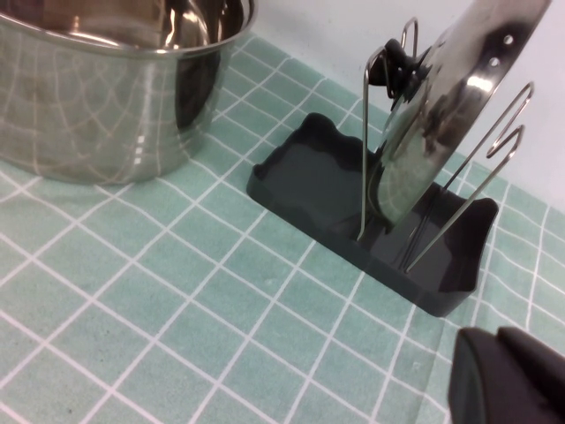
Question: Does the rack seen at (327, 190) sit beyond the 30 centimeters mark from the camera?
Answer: Yes.

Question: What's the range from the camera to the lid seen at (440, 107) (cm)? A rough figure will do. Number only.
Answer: 32

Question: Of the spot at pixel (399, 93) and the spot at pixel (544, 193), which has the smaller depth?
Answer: spot at pixel (399, 93)

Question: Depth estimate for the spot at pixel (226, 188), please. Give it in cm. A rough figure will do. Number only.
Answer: 45

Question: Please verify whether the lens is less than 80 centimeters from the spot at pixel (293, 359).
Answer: Yes.

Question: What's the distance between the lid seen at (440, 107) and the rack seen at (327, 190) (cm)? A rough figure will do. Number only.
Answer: 19

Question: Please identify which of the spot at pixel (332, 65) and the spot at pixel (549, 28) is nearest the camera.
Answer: spot at pixel (549, 28)

